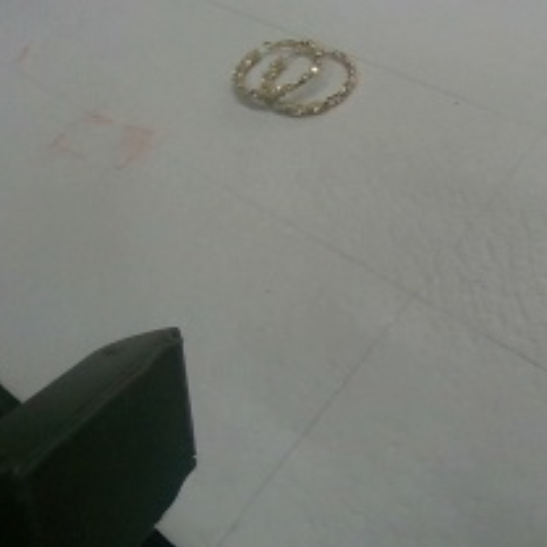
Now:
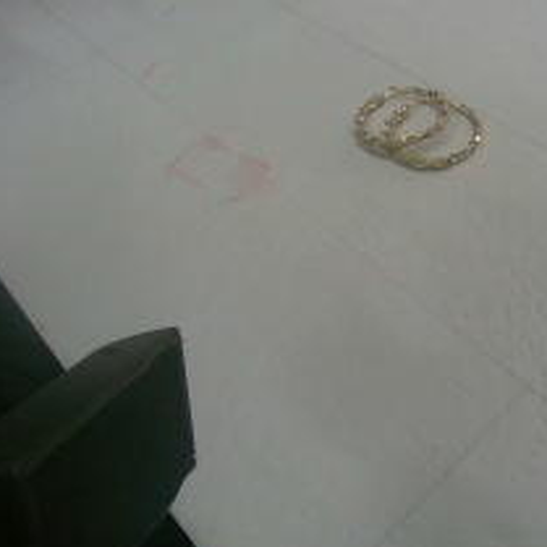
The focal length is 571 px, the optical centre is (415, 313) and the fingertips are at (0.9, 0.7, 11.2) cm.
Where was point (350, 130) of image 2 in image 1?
[228, 87]
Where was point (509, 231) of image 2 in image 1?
[387, 160]
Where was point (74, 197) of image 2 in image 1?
out of view
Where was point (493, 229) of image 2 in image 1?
[372, 160]
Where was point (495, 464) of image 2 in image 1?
[390, 367]
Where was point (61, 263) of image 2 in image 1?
out of view
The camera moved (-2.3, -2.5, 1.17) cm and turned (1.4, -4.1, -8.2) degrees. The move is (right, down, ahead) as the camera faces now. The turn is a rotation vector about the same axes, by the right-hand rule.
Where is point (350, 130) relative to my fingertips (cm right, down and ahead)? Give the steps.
Match in image 1: (228, 87)
Lens distortion: small
With the camera's turn undone = (228, 87) rotated by (-1.4, 4.1, 8.2) degrees = (306, 86)
Disparity in x = 306 − 350 = -44 px
Pixels from centre = 306 − 415 = -109 px
Depth = (focal length × move right − pixels from centre × move ahead) / disparity = (571 × (-2.3) − (-109) × 1.17) / (-44) = (-1313.3 − (-127.53)) / (-44) = -1185.77 / (-44) = 26.9 cm
Right of the camera = (x − centre x) × depth / focal length = (350 − 415) × 26.9 / 571 = -3.1 cm
Down from the camera = (y − centre y) × depth / focal length = (130 − 313) × 26.9 / 571 = -8.6 cm
From the fingertips = (right, down, depth) − fingertips = (-3.1, -8.6, 26.9) − (0.9, 0.7, 11.2) = (-4.0, -9.3, 15.7) cm
Would closing now pinch that exact spot? no
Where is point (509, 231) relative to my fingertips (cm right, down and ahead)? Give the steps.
Match in image 1: (387, 160)
Lens distortion: small
With the camera's turn undone = (387, 160) rotated by (-1.4, 4.1, 8.2) degrees = (449, 175)
Disparity in x = 449 − 509 = -60 px
Pixels from centre = 449 − 415 = 34 px
Depth = (focal length × move right − pixels from centre × move ahead) / disparity = (571 × (-2.3) − 34 × 1.17) / (-60) = (-1313.3 − 39.78) / (-60) = -1353.08 / (-60) = 22.6 cm
Right of the camera = (x − centre x) × depth / focal length = (509 − 415) × 22.6 / 571 = 3.7 cm
Down from the camera = (y − centre y) × depth / focal length = (231 − 313) × 22.6 / 571 = -3.2 cm
From the fingertips = (right, down, depth) − fingertips = (3.7, -3.2, 22.6) − (0.9, 0.7, 11.2) = (2.8, -3.9, 11.4) cm
Would closing now pinch that exact spot? no
